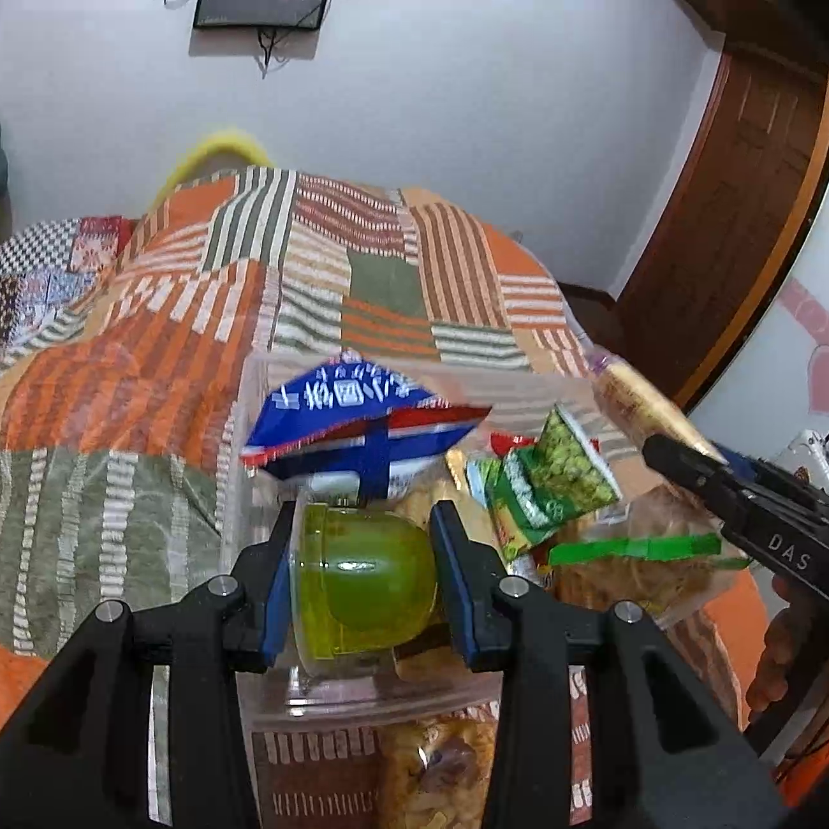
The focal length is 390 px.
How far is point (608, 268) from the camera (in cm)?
183.5
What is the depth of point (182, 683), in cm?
4.8
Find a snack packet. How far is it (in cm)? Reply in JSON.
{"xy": [350, 427], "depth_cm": 12.6}
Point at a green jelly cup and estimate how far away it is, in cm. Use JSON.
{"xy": [371, 594], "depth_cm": 9.5}
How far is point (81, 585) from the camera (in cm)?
14.4
